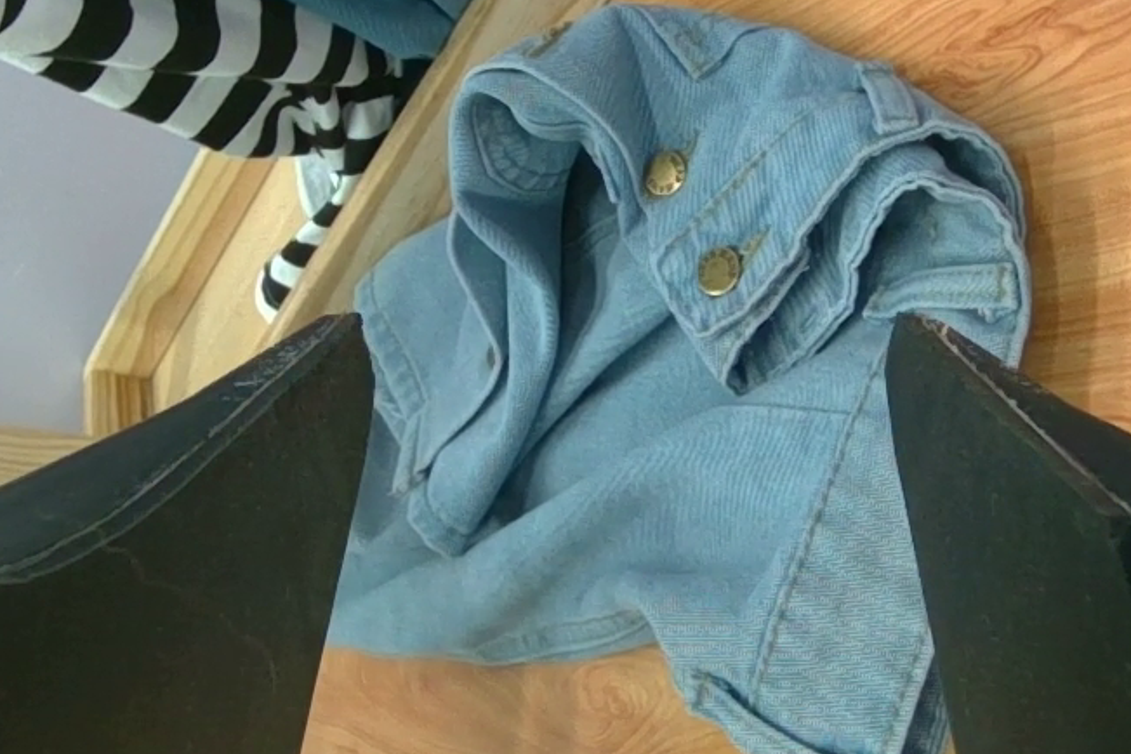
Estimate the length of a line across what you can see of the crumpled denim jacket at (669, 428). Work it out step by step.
Physical span ≈ 22.5 cm
Endpoints: (625, 649), (751, 23)
Span in the image = √((751 - 625)² + (649 - 23)²) = 639 px
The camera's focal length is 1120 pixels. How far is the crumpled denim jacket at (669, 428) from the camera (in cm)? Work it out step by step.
Depth = focal length × physical span / span in the image = 1120 × 22.5 / 639 = 39.4 cm
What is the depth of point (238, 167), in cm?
78.7
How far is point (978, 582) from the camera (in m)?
0.110
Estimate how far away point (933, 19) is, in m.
0.371
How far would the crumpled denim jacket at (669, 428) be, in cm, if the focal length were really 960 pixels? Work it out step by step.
Depth = focal length × physical span / span in the image = 960 × 22.5 / 639 = 33.8 cm
